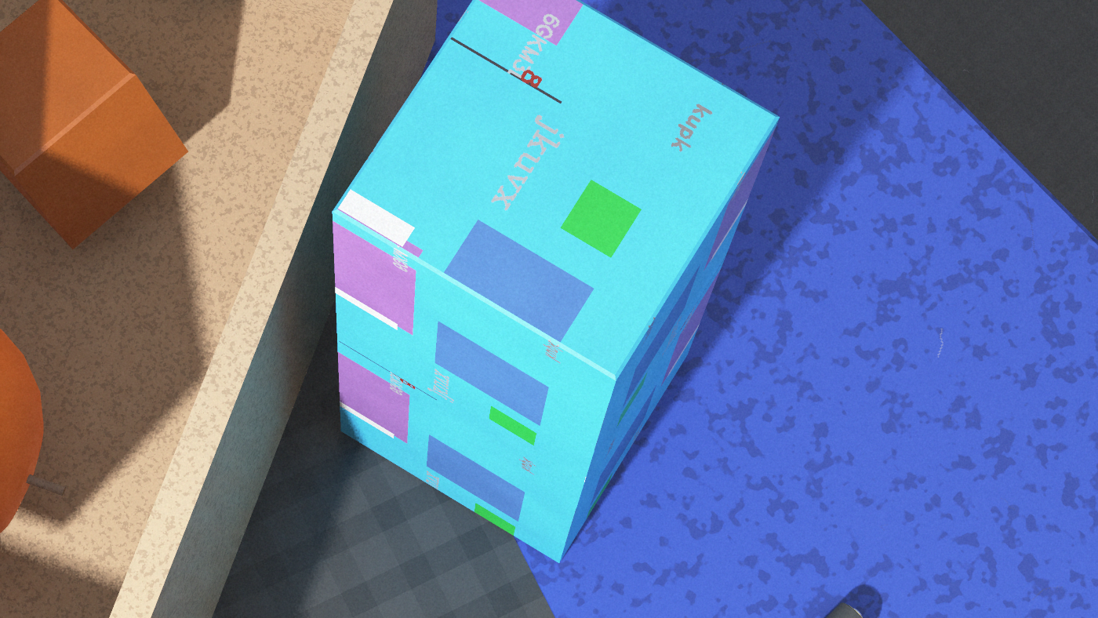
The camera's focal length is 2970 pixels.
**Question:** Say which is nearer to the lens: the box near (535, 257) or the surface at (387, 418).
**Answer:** the box near (535, 257)

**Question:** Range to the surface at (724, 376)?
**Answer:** approximately 33.6 inches

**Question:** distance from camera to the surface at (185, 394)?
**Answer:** approximately 33.0 inches

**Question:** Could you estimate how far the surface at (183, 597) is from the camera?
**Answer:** approximately 29.5 inches

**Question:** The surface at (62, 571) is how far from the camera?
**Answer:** approximately 32.4 inches

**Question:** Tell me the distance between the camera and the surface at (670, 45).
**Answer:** approximately 34.7 inches

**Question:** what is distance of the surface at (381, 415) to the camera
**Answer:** approximately 31.3 inches

